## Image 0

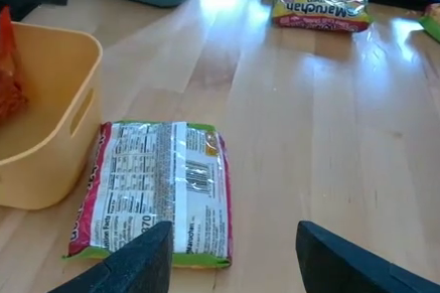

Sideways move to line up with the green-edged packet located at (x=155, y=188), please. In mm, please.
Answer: left 46 millimetres
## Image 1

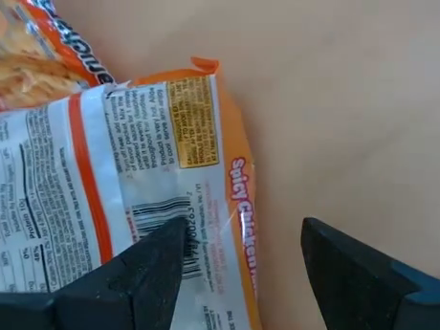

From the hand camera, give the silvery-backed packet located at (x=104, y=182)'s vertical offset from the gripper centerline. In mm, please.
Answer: up 15 millimetres
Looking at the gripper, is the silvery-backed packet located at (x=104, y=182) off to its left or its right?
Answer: left
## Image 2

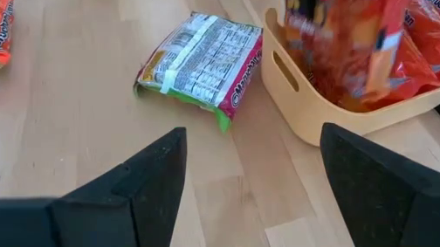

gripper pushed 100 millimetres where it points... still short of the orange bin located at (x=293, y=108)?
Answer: yes
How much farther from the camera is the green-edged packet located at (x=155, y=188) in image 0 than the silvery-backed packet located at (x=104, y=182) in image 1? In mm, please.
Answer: 128 millimetres
